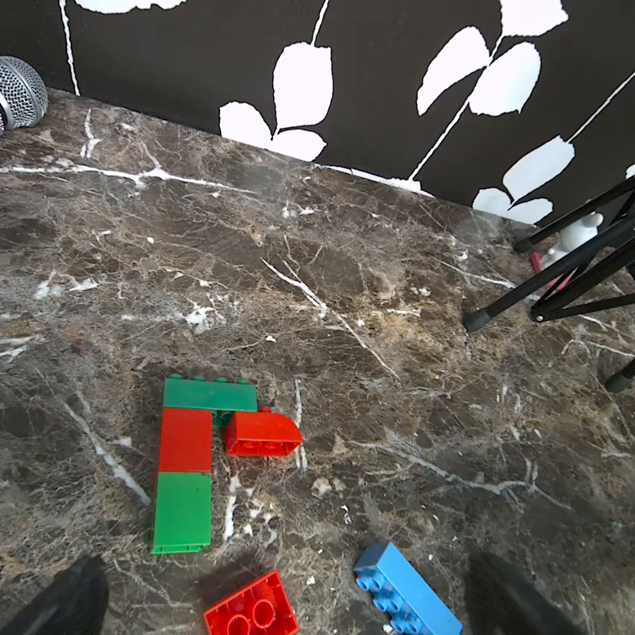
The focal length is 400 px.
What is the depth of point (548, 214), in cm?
64.5
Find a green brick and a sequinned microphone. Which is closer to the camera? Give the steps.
Green brick: at (185, 487), depth ≈ 23.6 cm
Sequinned microphone: at (15, 102), depth ≈ 33.8 cm
Compare the depths: 23.6 < 33.8
Closer to the camera: green brick
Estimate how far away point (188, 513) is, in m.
0.230
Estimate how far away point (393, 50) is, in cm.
43.8
